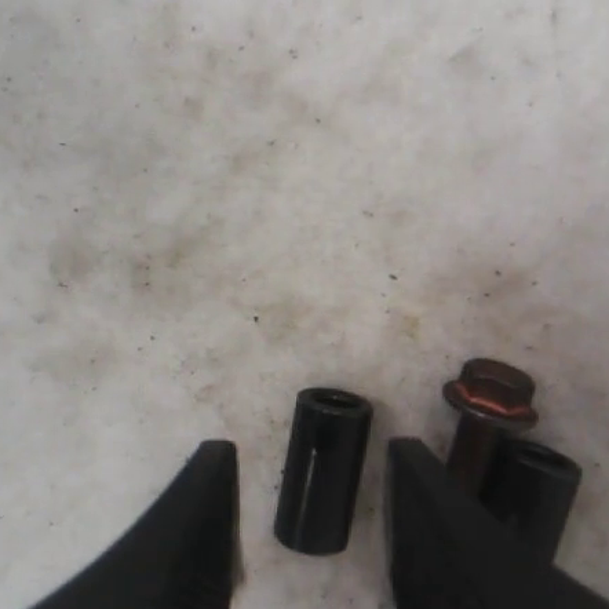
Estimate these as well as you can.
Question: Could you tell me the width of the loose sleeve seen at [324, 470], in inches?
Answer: 0.7 inches

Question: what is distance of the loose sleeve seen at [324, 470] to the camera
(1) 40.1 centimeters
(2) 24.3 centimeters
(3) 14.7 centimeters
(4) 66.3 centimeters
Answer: 3

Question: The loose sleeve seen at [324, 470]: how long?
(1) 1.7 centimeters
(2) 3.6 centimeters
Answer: 2

